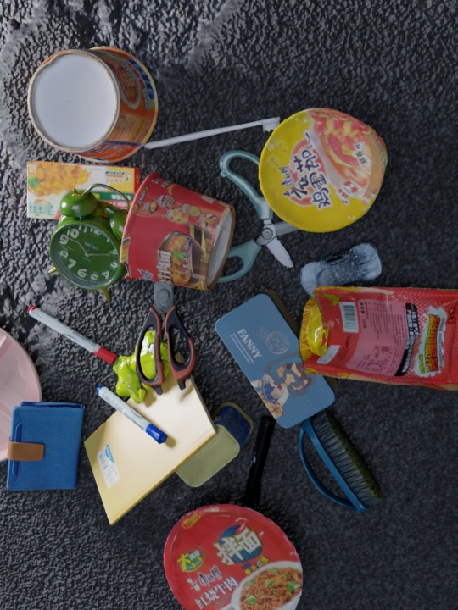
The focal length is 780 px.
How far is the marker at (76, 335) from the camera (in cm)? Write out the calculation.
Edge pixels: (28, 307), (115, 360)
Actual size across the line of sight ~ 14.5 cm
Size in pixels = sqrt((115 - 28)**2 + (360 - 307)**2) = 102 px
Distance = focal length * actual size / size in pixels = 780 * 14.5 / 102 = 110.9 cm
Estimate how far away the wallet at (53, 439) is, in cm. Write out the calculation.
Edge pixels: (45, 401), (45, 490)
Actual size across the line of sight ~ 12.8 cm
Size in pixels = 490 - 401 = 89 px
Distance = focal length * actual size / size in pixels = 780 * 12.8 / 89 = 112.2 cm
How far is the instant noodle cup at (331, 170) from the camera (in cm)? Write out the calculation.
Edge pixels: (258, 170), (385, 170)
Actual size across the line of sight ~ 15.0 cm
Size in pixels = 385 - 258 = 127 px
Distance = focal length * actual size / size in pixels = 780 * 15.0 / 127 = 92.1 cm
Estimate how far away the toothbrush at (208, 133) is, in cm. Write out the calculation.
Edge pixels: (144, 148), (279, 123)
Actual size across the line of sight ~ 17.5 cm
Size in pixels = sqrt((279 - 144)**2 + (148 - 123)**2) = 137 px
Distance = focal length * actual size / size in pixels = 780 * 17.5 / 137 = 99.6 cm
